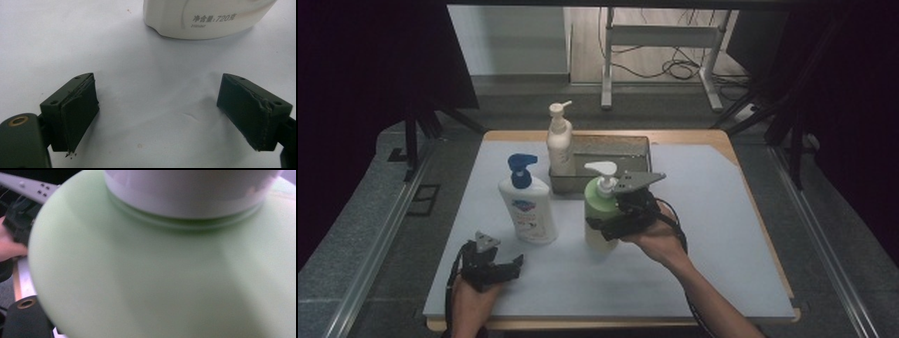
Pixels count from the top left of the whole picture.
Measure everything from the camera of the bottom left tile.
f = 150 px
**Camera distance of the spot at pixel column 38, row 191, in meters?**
0.234 m

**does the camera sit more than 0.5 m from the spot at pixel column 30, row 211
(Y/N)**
N

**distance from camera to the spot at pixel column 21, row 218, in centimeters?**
24.1 cm

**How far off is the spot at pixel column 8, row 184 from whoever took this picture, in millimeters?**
221 mm

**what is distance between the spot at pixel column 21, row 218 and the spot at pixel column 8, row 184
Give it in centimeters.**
4.7 cm

